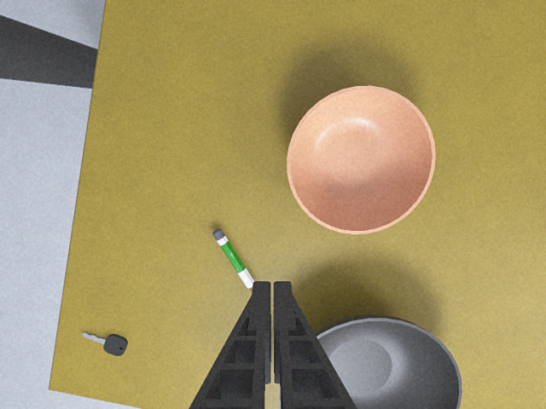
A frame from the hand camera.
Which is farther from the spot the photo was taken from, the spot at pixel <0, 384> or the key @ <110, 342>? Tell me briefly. The spot at pixel <0, 384>, by depth.
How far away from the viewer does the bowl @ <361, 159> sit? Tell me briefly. It's roughly 361 mm from the lens.
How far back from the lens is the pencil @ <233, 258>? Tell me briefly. Roughly 378 mm from the viewpoint.
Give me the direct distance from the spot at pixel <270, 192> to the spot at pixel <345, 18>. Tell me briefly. Close to 171 mm.
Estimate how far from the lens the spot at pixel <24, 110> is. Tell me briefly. 1125 mm from the camera.
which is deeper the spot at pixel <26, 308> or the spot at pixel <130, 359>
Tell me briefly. That's the spot at pixel <26, 308>.
